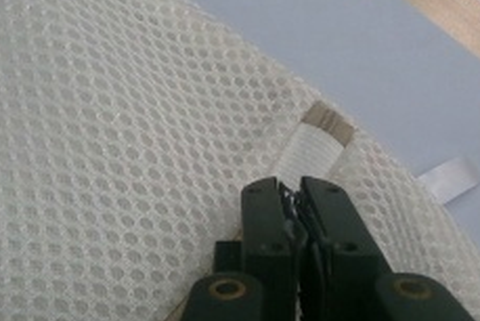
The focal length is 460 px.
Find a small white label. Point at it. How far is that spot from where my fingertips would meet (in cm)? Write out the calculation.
Where the fingertips would meet: at (286, 217), depth ≈ 11.2 cm
Small white label: at (449, 179), depth ≈ 13.7 cm
Forward = object depth − fingertip depth = 13.7 − 11.2 = 2.5 cm
Right of the fingertips ≈ 5.1 cm
Down from the fingertips ≈ -1.0 cm
Total distance = √(forward² + right² + down²) = √(2.5² + 5.1² + (-1.0)²) = 5.8 cm
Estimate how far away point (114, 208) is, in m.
0.086
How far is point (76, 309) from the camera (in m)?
0.079
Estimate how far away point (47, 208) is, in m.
0.084
